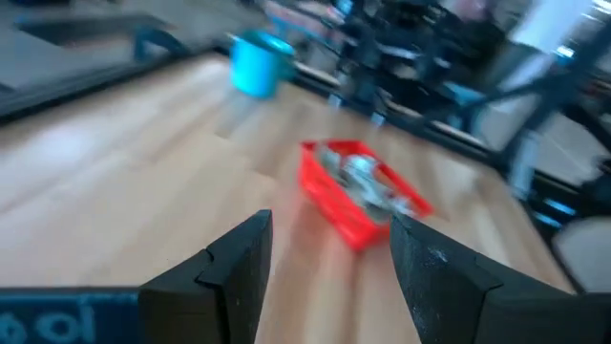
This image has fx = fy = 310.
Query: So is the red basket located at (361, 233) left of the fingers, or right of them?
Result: Right.
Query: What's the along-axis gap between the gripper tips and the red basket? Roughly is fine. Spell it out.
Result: Twenty centimetres.
